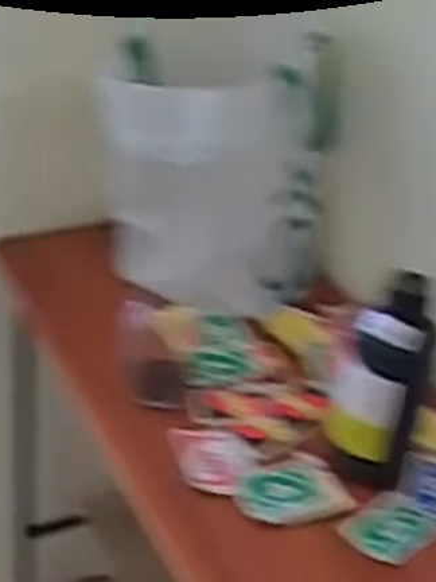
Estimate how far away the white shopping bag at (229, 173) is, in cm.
126.9
